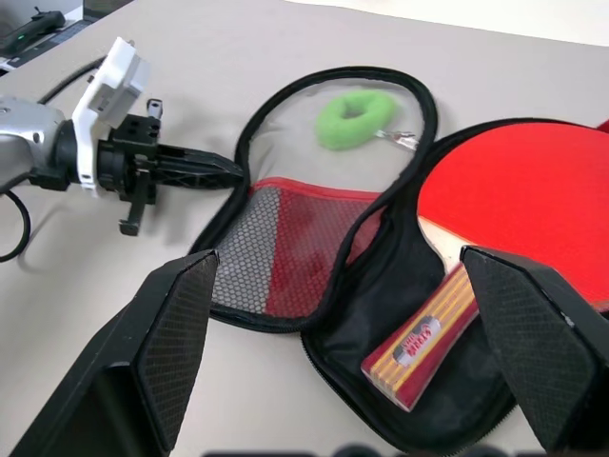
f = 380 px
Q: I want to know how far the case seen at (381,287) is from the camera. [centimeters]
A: Around 24.2 cm.
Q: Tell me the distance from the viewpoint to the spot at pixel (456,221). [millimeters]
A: Around 256 mm.
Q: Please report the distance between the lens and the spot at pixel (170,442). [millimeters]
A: Around 71 mm.
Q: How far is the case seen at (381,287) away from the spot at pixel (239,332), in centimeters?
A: Around 9.8 cm.
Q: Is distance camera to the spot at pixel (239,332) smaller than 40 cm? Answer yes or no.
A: Yes.
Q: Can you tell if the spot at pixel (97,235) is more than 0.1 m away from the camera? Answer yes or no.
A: Yes.
